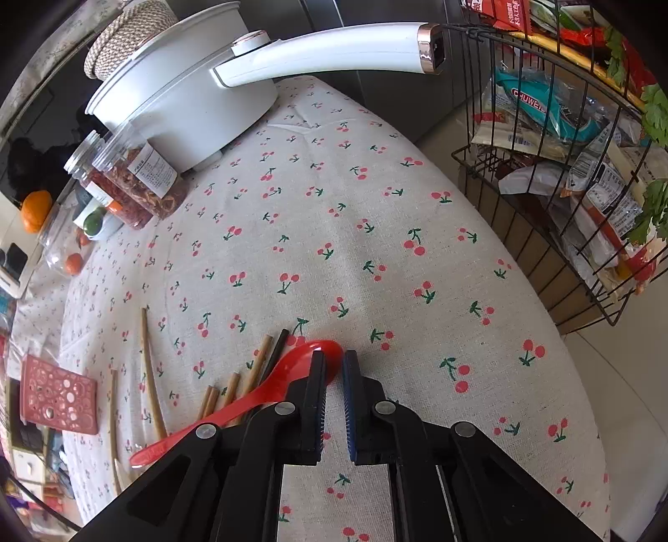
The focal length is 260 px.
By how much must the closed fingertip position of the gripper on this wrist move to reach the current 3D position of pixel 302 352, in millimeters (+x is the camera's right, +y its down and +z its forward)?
(-19, -5, 3)

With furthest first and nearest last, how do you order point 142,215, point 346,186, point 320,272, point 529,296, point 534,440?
point 142,215 → point 346,186 → point 320,272 → point 529,296 → point 534,440

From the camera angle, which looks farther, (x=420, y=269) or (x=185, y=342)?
(x=185, y=342)

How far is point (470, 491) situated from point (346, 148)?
0.235 m

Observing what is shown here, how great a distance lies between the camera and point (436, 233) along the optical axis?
0.140 metres

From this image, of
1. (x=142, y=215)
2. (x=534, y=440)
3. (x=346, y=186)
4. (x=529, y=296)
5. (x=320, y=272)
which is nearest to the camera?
(x=534, y=440)

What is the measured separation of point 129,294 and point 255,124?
0.832 feet

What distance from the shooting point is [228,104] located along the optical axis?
20.5 centimetres

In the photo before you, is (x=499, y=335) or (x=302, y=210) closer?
(x=499, y=335)

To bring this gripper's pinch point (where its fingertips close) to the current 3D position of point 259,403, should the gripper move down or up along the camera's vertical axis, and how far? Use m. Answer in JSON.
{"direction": "down", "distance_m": 0.022}

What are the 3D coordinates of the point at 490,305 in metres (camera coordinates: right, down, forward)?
(0.078, 0.006, 0.114)

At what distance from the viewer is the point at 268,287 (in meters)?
0.161

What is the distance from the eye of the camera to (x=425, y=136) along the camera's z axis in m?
0.588

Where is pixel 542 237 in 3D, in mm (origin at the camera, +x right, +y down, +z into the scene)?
(239, -65, 221)

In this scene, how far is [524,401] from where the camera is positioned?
0.089 metres

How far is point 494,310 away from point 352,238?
0.304ft

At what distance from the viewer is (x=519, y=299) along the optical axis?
10.9 cm

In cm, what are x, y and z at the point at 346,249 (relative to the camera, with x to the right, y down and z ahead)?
(0.6, -2.7, 15.5)

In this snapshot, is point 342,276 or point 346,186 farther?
point 346,186

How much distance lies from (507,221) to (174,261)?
0.383 m

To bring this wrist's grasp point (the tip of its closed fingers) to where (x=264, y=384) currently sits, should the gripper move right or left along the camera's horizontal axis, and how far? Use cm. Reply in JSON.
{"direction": "left", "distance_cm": 3.9}

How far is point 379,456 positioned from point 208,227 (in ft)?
0.713

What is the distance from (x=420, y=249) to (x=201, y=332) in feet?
0.506

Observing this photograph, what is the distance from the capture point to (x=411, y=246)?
143 mm

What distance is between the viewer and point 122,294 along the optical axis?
21.4 centimetres

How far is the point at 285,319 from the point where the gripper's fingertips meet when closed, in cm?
4.2

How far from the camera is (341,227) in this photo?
0.533 feet
